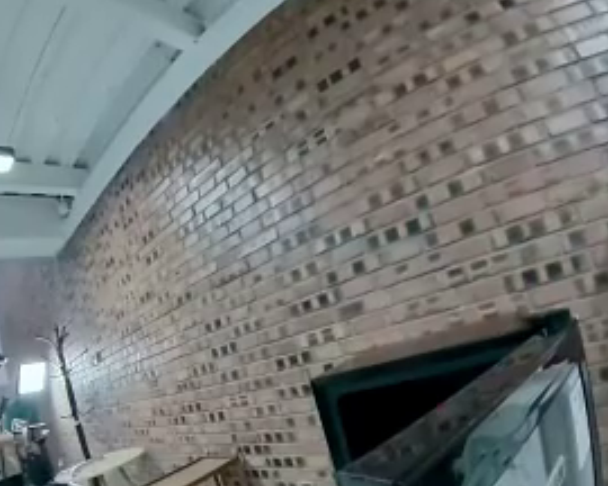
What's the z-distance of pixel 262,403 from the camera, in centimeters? approx. 133.4 centimeters
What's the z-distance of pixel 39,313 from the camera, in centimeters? approx. 341.8 centimeters
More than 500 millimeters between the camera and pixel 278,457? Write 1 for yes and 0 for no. 1
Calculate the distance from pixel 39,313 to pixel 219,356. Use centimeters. approx. 334.5 centimeters
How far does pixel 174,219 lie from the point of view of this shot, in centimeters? approx. 172.8 centimeters
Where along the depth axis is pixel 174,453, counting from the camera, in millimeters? approx. 1742 millimeters
